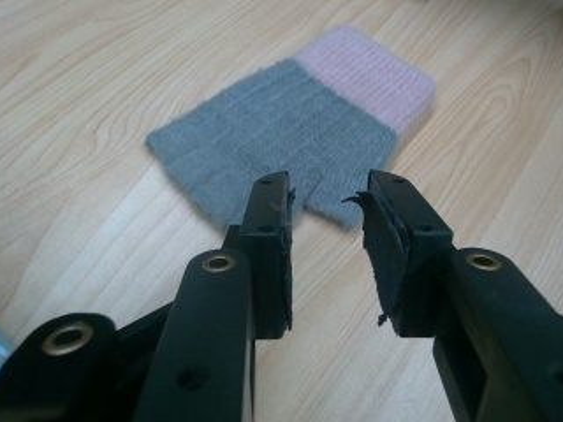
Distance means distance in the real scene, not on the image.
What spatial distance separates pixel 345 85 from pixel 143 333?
19.1 cm

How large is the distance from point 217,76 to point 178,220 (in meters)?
0.100

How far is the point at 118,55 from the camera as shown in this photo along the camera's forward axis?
23.9 cm

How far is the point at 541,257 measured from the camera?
19.7 centimetres

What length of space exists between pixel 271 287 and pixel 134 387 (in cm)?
3.2

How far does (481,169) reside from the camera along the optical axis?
0.220 meters

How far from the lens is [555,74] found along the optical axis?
0.865ft

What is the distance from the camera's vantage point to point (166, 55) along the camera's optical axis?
0.242 m

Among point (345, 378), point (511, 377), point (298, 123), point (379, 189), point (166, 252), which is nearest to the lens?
point (511, 377)

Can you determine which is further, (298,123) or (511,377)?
(298,123)

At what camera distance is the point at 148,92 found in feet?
0.745

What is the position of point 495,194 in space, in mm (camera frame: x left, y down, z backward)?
(-123, -10, -213)

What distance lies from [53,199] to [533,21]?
1.178ft

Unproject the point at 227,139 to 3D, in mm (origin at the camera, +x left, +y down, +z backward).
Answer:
(29, -39, -208)

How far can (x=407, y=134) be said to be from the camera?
228 mm

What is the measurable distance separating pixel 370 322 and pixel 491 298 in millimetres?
120

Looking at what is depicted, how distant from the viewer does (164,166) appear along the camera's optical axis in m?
0.205

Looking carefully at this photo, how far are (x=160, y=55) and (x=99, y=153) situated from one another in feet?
0.259

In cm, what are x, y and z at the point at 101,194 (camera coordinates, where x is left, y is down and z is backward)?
(9.0, -0.8, -19.5)

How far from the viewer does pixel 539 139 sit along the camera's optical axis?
0.234 metres

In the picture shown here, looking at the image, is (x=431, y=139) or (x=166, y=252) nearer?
(x=166, y=252)

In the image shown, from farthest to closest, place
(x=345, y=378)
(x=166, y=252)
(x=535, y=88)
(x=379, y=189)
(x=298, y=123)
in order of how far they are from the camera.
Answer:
(x=535, y=88), (x=298, y=123), (x=166, y=252), (x=345, y=378), (x=379, y=189)

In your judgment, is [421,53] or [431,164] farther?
[421,53]
